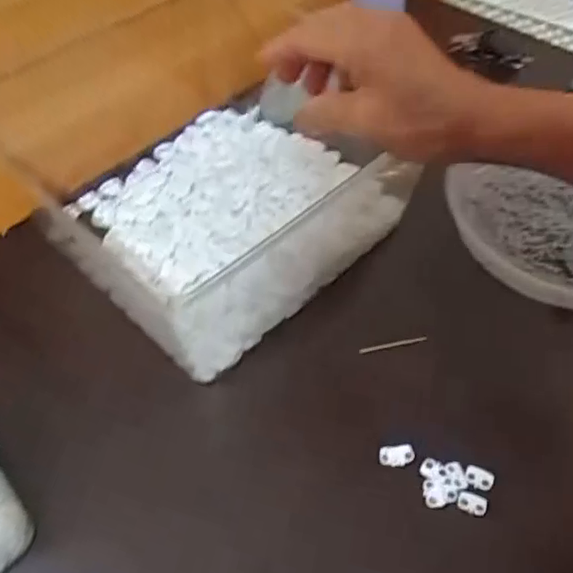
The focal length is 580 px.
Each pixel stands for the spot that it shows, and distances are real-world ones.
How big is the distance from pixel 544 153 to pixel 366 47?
10.8 centimetres

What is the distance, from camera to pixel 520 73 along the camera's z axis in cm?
71.4

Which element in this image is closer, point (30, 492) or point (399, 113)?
point (399, 113)

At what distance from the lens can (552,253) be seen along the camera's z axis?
524 mm

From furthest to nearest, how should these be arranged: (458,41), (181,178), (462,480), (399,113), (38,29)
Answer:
1. (458,41)
2. (38,29)
3. (181,178)
4. (462,480)
5. (399,113)

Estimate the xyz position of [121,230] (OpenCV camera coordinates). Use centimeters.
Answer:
(-15.8, -5.3, 55.4)

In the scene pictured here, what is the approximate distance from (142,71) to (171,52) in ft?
0.186

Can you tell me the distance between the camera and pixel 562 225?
0.535m

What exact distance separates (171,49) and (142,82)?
79 millimetres

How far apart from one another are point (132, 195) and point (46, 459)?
0.268 metres

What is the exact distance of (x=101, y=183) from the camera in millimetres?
609

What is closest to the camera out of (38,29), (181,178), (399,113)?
(399,113)

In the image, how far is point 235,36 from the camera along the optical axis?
0.630 meters

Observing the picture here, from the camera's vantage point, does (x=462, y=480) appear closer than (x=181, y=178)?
Yes

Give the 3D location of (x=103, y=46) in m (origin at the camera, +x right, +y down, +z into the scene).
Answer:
(-0.209, -0.275, 0.664)

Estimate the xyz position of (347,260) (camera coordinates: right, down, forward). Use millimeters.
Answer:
(54, -23, 518)

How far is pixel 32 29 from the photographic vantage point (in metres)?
0.638

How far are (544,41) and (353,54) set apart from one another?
0.590 metres

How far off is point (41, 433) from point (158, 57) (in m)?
0.446

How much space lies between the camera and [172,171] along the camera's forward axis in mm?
595

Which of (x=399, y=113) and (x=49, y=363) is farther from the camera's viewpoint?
(x=49, y=363)

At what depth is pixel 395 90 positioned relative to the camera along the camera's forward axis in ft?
0.971

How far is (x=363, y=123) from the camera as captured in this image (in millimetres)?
308
